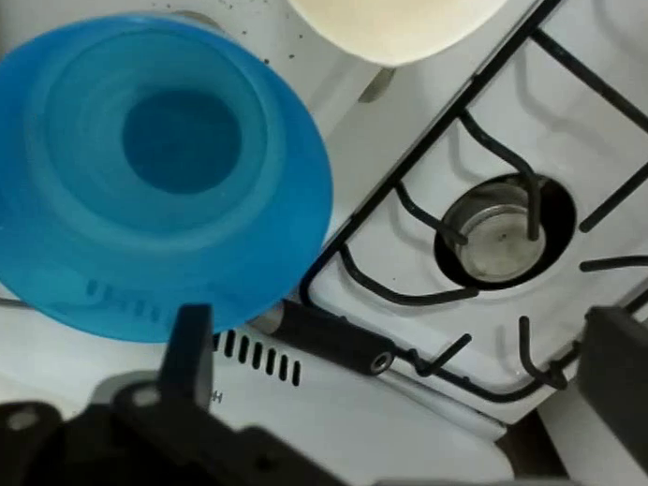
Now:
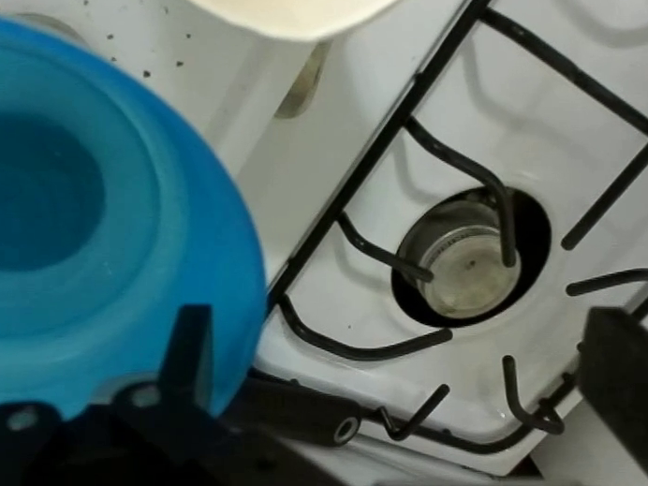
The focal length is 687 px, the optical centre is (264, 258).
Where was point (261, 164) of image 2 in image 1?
[340, 136]
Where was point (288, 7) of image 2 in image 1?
[383, 41]
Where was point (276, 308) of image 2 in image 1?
[336, 254]
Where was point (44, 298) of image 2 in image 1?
[193, 214]
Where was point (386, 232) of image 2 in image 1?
[434, 202]
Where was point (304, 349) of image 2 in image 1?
[355, 292]
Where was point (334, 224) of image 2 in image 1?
[392, 190]
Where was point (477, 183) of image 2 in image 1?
[513, 169]
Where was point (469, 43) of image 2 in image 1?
[521, 54]
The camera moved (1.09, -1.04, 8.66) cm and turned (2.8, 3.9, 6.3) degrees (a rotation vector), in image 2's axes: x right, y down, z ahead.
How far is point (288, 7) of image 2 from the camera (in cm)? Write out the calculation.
Match in image 1: (383, 41)
Lens distortion: small
Corrected for the turn = (383, 41) rotated by (-2.8, -3.9, -6.3) degrees = (312, 70)
Parallax in y = 70 - 7 = 63 px
Pixels from centre = 70 - 258 = -188 px
Depth = (focal length × move down - pixels from centre × move ahead) / parallax = (687 × (-1.04) - (-188) × 8.66) / 63 = (-714.48 - (-1628.08)) / 63 = 913.6 / 63 = 14.5 cm
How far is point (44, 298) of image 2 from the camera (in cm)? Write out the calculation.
Match in image 1: (193, 214)
Lens distortion: small
Corrected for the turn = (193, 214) rotated by (-2.8, -3.9, -6.3) degrees = (143, 258)
Parallax in x = 143 - 44 = 99 px
Pixels from centre = 143 - 264 = -121 px
Depth = (focal length × move right - pixels from centre × move ahead) / parallax = (687 × 1.09 - (-121) × 8.66) / 99 = (748.83 - (-1047.86)) / 99 = 1796.69 / 99 = 18.1 cm
